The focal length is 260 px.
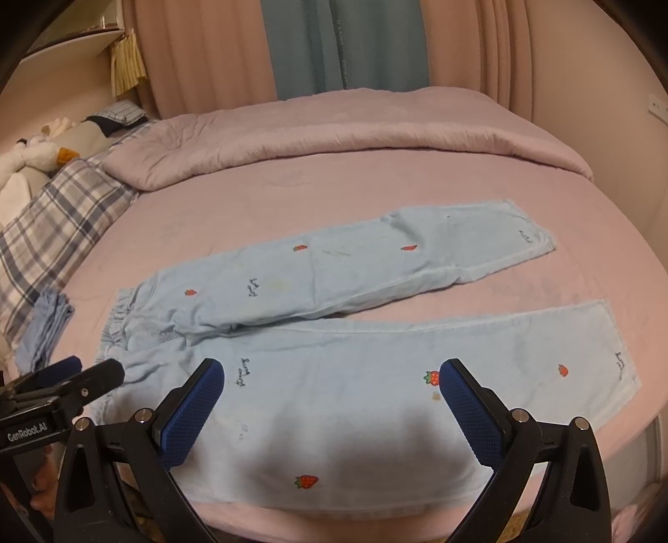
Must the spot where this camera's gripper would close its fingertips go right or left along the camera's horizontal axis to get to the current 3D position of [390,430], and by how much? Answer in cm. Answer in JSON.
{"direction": "right", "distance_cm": 4.0}

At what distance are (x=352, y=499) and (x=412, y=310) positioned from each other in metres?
0.173

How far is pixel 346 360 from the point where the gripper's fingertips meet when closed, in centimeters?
9.0

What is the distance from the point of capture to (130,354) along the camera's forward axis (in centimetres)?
22.3

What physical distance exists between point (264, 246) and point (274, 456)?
246 millimetres

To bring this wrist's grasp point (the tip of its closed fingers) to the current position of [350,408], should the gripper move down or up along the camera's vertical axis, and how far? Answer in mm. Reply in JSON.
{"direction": "down", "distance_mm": 59}

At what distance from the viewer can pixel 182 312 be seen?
24.0 cm

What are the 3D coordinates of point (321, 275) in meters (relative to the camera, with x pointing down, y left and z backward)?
(-0.008, 0.012, -0.256)

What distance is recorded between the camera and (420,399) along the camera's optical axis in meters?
0.179

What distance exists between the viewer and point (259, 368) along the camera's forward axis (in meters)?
0.218

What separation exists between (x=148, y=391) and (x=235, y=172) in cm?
52.8

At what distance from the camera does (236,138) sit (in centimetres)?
59.5

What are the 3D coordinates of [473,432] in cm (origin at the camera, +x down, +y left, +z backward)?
(5.4, -5.1, -7.3)

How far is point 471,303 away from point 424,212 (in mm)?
156

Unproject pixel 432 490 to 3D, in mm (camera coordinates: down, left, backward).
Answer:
(140, -67, -125)

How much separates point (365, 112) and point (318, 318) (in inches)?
25.42

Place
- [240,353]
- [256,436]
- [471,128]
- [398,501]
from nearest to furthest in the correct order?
[398,501]
[256,436]
[240,353]
[471,128]

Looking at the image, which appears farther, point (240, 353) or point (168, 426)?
point (240, 353)

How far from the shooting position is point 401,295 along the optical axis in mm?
248

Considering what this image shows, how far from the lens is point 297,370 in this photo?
0.214 meters

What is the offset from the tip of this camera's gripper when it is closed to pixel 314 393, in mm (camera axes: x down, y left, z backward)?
(52, 16, -67)

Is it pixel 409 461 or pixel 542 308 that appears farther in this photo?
pixel 542 308

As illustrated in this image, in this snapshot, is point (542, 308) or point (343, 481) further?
point (542, 308)

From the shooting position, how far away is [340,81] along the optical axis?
896mm

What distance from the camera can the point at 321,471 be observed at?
0.488 feet

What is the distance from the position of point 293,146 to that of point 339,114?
0.225 meters

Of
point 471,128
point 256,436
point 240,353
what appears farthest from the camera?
point 471,128
